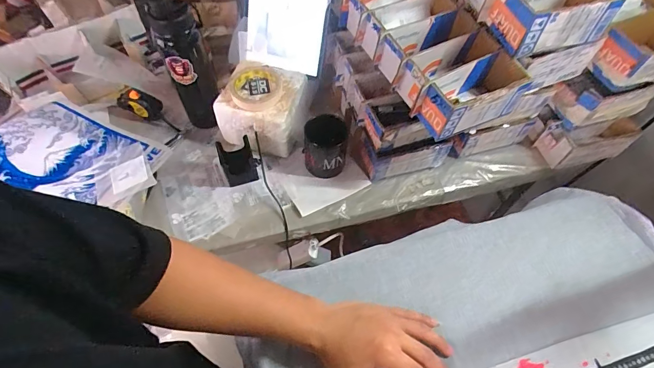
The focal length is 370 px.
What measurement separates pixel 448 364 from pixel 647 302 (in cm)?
28.0

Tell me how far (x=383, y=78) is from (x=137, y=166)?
1.487 ft

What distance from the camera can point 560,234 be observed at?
533 millimetres

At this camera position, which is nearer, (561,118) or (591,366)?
(591,366)

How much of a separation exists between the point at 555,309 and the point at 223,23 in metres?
0.897

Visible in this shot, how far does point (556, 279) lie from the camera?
501 millimetres

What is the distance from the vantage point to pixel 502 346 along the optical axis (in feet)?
1.487

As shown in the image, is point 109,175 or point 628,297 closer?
point 628,297

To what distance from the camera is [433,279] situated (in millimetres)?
492

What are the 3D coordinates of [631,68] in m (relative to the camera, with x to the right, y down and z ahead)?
(0.493, -0.187, 0.604)

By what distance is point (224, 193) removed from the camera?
704 mm

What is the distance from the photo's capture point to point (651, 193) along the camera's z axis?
797 millimetres

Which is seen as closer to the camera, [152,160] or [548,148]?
[152,160]

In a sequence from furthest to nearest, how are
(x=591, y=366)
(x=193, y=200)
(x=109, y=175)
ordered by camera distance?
(x=193, y=200) > (x=109, y=175) > (x=591, y=366)

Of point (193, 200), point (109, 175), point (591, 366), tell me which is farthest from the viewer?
point (193, 200)

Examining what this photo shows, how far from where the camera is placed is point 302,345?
40.8 cm

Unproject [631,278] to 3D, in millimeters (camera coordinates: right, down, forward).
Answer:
(407, 126, 499)

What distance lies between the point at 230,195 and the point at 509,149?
573mm

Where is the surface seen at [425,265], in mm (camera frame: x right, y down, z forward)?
(132, 110, 500)

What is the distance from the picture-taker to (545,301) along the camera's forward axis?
484 mm

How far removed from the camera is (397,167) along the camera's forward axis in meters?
0.704

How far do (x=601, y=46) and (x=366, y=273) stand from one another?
1.878ft

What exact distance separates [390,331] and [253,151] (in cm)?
46.9
